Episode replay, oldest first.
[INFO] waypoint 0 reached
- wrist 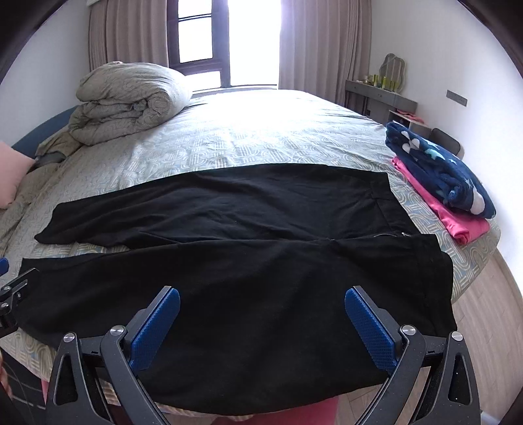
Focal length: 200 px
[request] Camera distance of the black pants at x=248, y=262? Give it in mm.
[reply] Approximately 225 millimetres
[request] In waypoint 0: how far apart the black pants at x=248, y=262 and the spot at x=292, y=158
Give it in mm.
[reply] Approximately 319 millimetres
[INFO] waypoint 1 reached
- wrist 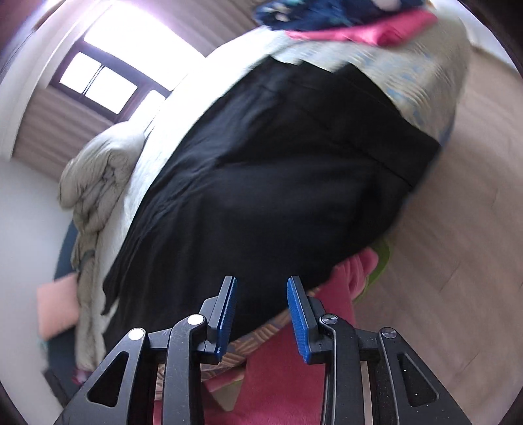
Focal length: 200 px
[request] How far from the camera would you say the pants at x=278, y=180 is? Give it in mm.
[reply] Approximately 165 millimetres
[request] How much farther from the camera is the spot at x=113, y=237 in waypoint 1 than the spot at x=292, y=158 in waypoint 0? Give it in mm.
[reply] 247 millimetres
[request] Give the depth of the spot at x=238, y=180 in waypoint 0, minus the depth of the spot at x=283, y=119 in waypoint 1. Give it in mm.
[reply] 209 millimetres
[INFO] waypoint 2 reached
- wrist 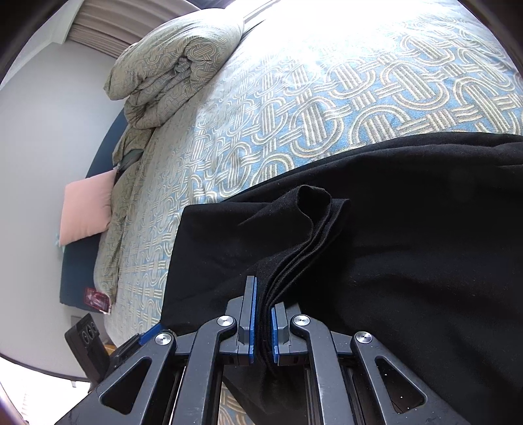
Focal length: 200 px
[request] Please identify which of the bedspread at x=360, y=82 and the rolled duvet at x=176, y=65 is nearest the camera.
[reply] The bedspread
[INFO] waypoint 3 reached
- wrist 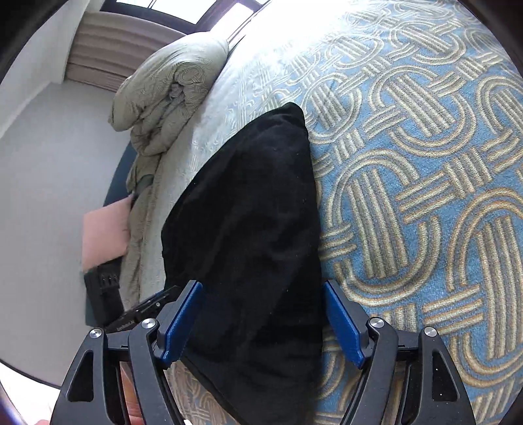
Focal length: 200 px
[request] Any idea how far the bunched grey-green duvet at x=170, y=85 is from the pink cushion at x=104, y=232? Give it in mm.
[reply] Approximately 830 millimetres
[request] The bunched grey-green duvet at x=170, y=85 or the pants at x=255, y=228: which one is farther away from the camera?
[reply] The bunched grey-green duvet
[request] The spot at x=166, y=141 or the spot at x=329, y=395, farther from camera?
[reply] The spot at x=166, y=141
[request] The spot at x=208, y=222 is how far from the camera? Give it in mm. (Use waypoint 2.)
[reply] Approximately 234 millimetres
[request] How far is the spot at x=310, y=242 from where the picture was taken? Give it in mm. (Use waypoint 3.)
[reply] Approximately 123 millimetres
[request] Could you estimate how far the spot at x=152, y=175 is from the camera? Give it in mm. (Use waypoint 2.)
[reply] Approximately 645 millimetres
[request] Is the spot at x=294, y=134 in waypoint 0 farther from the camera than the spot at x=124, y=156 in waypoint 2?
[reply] No
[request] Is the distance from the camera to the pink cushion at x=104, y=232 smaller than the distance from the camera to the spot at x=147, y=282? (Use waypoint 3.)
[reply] No
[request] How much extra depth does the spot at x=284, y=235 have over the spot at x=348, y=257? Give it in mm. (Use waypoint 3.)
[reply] Approximately 24 millimetres
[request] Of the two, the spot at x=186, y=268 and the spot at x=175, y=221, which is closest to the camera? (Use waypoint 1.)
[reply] The spot at x=186, y=268
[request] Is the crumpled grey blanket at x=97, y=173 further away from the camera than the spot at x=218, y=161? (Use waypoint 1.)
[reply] Yes
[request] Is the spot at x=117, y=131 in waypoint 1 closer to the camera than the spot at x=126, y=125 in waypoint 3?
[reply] No
